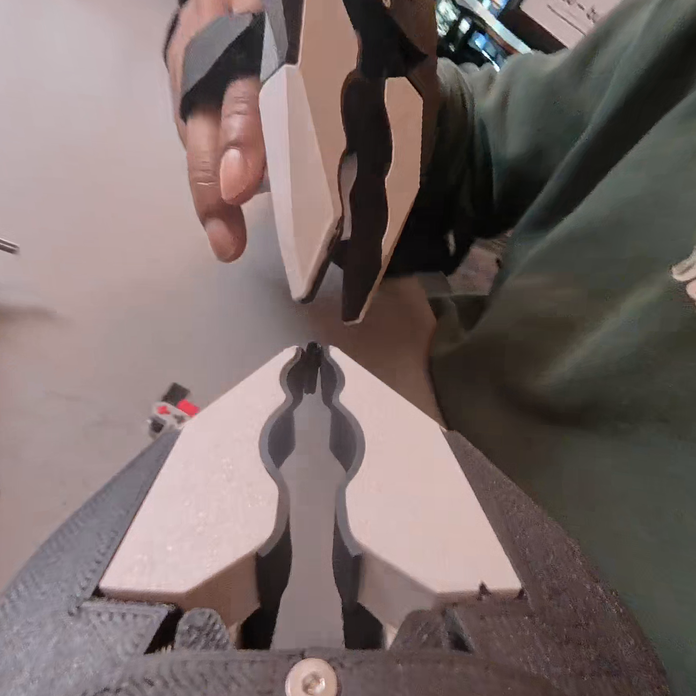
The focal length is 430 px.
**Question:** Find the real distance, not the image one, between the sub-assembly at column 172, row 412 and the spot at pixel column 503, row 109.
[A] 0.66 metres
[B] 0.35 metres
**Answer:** [B]

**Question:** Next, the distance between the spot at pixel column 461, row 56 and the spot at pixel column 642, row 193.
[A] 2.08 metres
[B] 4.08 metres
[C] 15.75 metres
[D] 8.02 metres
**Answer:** [B]

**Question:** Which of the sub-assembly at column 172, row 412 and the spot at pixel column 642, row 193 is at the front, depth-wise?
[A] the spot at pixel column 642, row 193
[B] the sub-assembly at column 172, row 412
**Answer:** [B]

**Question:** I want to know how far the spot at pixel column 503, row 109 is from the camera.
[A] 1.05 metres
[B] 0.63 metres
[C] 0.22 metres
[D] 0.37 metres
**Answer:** [D]

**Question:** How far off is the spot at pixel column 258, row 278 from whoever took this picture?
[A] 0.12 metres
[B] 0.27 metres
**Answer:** [B]

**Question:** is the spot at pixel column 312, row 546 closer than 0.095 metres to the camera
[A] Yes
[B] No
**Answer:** [B]

